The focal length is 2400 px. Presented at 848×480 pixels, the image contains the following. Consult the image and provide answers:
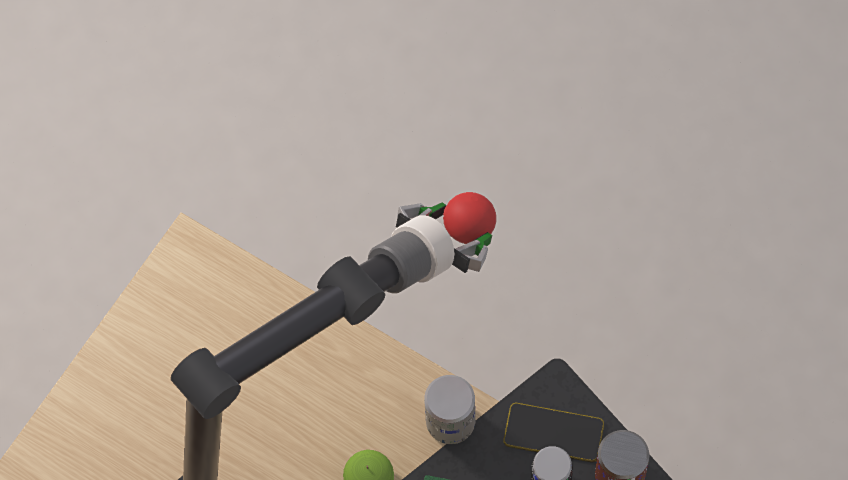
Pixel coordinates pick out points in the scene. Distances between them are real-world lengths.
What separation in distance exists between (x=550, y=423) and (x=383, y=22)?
1.33m

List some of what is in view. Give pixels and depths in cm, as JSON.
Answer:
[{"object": "phone", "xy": [553, 431], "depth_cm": 357.8}]

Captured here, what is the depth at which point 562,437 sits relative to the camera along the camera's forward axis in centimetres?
357.4

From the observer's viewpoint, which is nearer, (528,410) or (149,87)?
(528,410)

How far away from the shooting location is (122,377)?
3.64m

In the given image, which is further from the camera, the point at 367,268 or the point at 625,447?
the point at 625,447

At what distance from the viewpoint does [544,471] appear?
3.46m

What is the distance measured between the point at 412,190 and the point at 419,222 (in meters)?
1.32

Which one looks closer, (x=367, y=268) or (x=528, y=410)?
(x=367, y=268)

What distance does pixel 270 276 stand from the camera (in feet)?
12.12

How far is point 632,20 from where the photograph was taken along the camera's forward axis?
184.17 inches

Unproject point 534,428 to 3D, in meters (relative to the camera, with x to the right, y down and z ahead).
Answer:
(0.165, 0.281, 3.581)

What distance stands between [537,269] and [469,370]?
0.24 metres

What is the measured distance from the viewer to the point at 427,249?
3.22 meters

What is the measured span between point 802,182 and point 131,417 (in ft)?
5.01

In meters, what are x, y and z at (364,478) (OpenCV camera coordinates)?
(-0.087, 0.347, 3.496)

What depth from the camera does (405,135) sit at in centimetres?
459.6

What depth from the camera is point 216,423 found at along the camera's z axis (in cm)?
313.5
